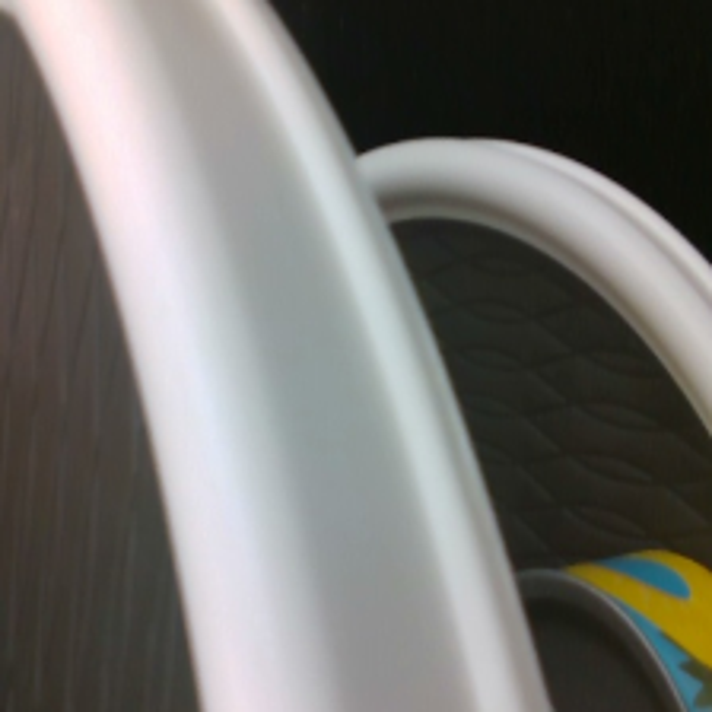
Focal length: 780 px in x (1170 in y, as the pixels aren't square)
### Which is nearer to the camera, would you say: the point at (659, 300) or the point at (284, 576)?
The point at (284, 576) is closest.

### How far is the point at (554, 211) from where the picture was taken?
Somewhere near 223 millimeters.

### How far is the point at (554, 211) away from the point at (688, 376)?
Straight line: 48 millimeters.

### Say whether the point at (570, 246) is located less than 500 millimeters from the camera that shot this. (Y/N)
Y

### what is distance of the point at (618, 290) to the camera
That's 212 millimeters.

